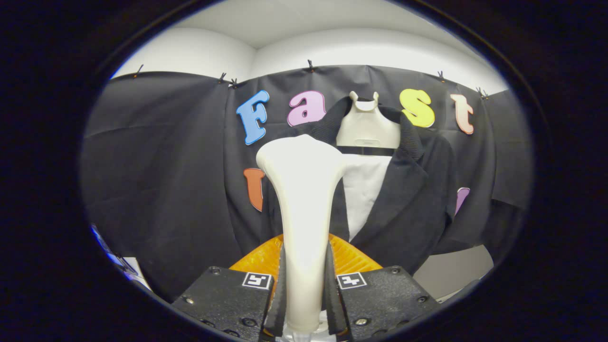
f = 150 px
Is the point at <379, 94> in front of the black jacket at <408, 199>, as seen from the camera? (yes/no) -> No.
Q: distance between the white panel at <363, 190> and the cream-white garment steamer at <304, 199>? -> 133mm.
Could you estimate how far the white panel at <363, 190> is from the camera? -> 219mm.
How far off is the point at <305, 262> from whoever took this picture? -> 95mm.
Camera-wise, the point at <219, 121> or the point at <318, 212>, which is closer? -> The point at <318, 212>.
What is the depth value of the point at <392, 221>? -> 198mm.
